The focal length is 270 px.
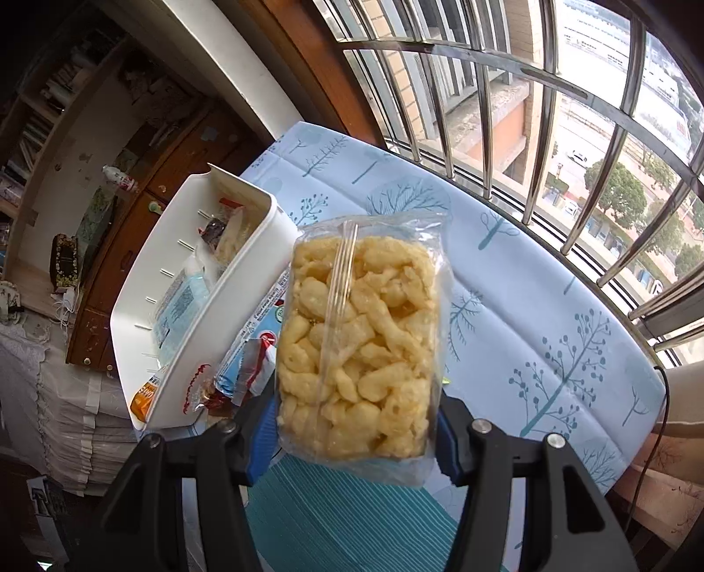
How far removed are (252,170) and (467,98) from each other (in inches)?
47.93

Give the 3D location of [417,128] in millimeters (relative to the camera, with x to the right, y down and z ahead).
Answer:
(232, -623, 796)

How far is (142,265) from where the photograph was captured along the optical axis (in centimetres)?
33.9

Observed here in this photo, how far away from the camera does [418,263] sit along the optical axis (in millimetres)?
92

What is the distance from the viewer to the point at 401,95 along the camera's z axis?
47.8cm

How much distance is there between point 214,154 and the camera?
67.4 cm

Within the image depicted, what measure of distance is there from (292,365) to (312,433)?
2.6 centimetres

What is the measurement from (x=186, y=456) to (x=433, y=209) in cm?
27.7

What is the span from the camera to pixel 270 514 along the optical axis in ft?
0.73

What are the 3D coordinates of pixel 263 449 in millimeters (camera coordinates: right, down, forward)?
(-30, 49, 77)

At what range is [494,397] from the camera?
0.19 m

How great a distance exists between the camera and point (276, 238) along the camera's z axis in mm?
236

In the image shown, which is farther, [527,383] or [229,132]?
[229,132]

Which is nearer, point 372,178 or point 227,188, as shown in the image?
point 372,178

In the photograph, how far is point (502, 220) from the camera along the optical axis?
0.739 ft

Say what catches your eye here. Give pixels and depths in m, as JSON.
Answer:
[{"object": "tree-print tablecloth", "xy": [550, 308], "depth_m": 0.188}, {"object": "white bin", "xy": [194, 352], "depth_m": 0.232}]

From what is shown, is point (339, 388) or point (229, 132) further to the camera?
point (229, 132)

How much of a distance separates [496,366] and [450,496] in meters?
0.12
